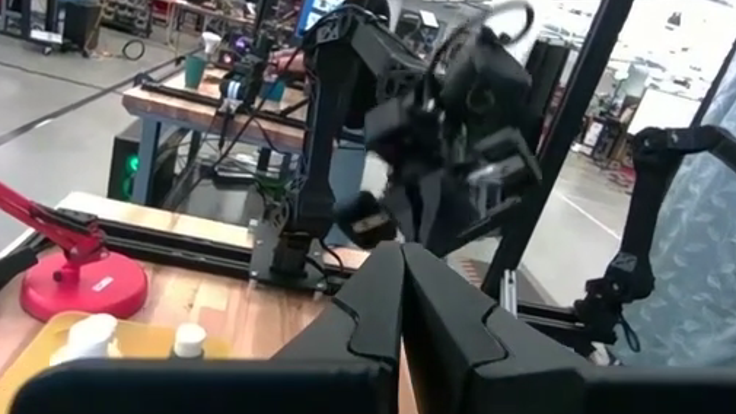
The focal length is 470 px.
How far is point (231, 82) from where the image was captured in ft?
5.140

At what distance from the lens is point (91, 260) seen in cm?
59.2

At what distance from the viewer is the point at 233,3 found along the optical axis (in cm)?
482.1

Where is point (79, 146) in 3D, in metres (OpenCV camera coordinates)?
(-1.923, -0.402, 3.059)

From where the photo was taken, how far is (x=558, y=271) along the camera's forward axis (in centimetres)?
337.9

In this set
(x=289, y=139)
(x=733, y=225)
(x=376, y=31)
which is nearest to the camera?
(x=376, y=31)

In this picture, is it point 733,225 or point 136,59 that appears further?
point 136,59

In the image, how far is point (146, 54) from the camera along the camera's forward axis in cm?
522.5

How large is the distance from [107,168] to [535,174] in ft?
10.112

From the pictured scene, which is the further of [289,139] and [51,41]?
[51,41]

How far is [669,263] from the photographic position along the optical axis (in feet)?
7.299

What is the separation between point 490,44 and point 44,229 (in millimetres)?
532

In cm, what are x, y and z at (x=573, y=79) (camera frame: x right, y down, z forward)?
(31.2, -19.4, 71.6)

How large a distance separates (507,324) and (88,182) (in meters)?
3.055

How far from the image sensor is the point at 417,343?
8.5 cm

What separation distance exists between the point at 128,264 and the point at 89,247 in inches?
3.51

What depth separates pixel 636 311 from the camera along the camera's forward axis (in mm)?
2341

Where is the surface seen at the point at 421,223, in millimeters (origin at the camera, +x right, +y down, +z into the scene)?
(45, 14, 398)

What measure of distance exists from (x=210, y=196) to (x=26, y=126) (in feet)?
4.972

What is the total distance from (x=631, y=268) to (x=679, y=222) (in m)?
1.657

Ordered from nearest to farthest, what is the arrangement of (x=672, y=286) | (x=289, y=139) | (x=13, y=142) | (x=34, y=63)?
(x=289, y=139)
(x=672, y=286)
(x=13, y=142)
(x=34, y=63)

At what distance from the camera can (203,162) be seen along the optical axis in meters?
2.771

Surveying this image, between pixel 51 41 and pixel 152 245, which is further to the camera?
pixel 51 41
